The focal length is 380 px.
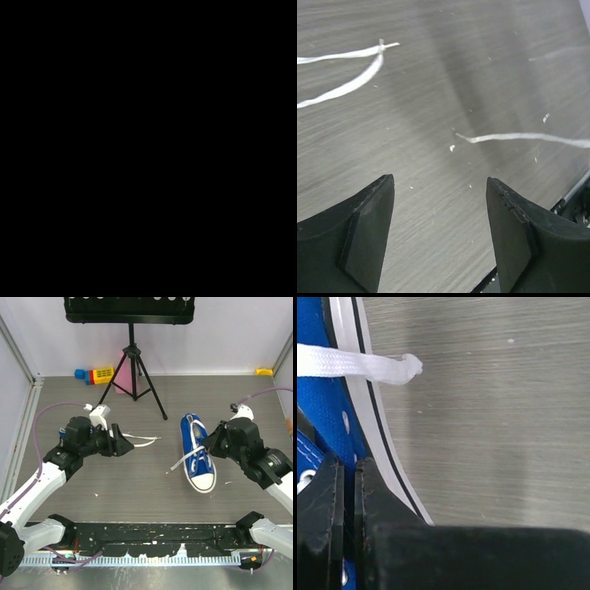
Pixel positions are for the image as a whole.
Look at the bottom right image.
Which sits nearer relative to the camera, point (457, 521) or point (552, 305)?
point (552, 305)

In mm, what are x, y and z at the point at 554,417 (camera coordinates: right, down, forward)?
(89, -23, 346)

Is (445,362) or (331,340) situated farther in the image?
(445,362)

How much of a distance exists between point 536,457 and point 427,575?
32.7cm

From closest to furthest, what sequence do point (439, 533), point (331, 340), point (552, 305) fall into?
point (439, 533) → point (331, 340) → point (552, 305)

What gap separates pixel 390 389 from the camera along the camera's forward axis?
14.89 inches

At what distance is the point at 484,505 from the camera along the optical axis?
362 millimetres

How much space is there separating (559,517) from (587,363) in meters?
0.13

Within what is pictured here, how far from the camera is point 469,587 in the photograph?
0.110 feet

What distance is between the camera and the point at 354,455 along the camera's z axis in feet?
0.42

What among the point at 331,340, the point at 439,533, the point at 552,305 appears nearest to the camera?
the point at 439,533

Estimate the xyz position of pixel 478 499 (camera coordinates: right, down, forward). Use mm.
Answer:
(29, 50, 363)

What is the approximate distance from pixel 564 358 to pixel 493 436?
87 mm

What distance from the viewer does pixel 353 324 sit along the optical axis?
0.446 feet

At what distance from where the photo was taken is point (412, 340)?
37.1cm

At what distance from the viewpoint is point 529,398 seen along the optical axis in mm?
350

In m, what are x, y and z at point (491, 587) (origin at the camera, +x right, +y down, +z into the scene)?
(0.004, 0.012, 0.034)

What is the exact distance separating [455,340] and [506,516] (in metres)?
0.17

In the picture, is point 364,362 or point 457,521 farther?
point 457,521

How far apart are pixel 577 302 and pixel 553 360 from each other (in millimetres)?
50

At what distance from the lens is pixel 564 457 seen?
1.134ft

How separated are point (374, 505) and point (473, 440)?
273 mm

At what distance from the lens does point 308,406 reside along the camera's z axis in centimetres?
11.8
